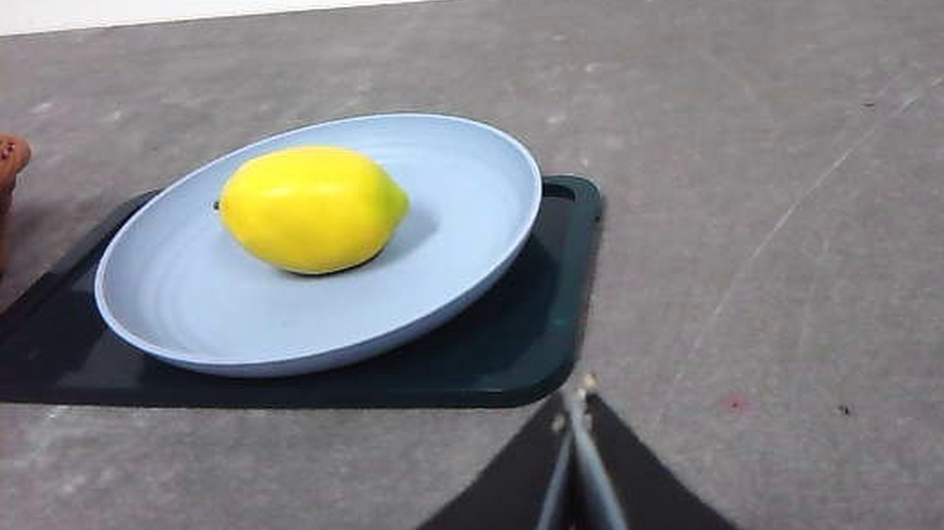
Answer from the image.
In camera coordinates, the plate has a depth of 367 millimetres.
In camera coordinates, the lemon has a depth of 340 millimetres.
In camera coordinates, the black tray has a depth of 313 millimetres.
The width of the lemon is 55 millimetres.
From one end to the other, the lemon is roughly 79 millimetres.
